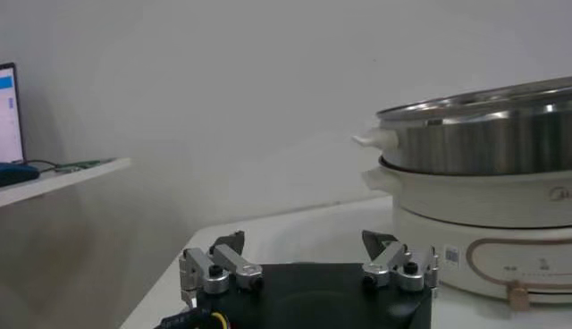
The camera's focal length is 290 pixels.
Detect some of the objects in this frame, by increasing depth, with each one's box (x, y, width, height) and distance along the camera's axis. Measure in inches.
stainless steel steamer pot: [356, 77, 216, 99], 10.5 in
white electric cooker: [355, 78, 217, 231], 11.5 in
dark blue object: [0, 163, 40, 24], 17.8 in

